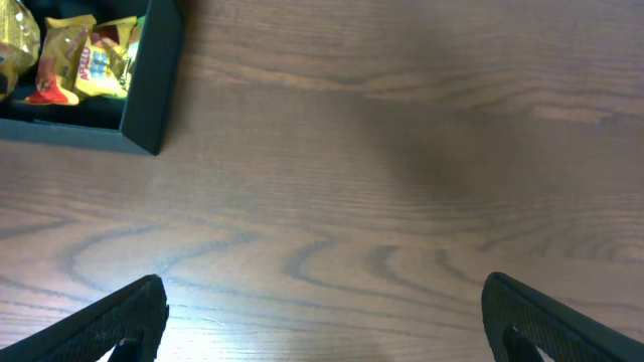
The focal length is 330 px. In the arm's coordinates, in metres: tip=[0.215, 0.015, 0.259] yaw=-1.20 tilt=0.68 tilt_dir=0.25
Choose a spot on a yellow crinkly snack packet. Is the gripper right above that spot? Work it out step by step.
Yellow crinkly snack packet: pixel (104, 55)
Spot straight below the gripper: (296, 271)
Error right in the picture ≈ -0.213 m
Error up in the picture ≈ 0.224 m
Picture right, in the arm's axes = (cos(yaw), sin(yaw)) = (cos(-1.20), sin(-1.20)) = (0.362, -0.932)
Picture up, in the arm's axes = (-sin(yaw), cos(yaw)) = (0.932, 0.362)
Move = error right × picture right + error up × picture up = -0.213 × (0.362, -0.932) + 0.224 × (0.932, 0.362) = (0.132, 0.280) m
Target = tip + move = (0.215, 0.015) + (0.132, 0.280) = (0.347, 0.295) m
Distance to move = √(0.132² + 0.280²) = 0.310 m
Lined up (within 0.02 m)? 0.310 ≥ 0.02, so no
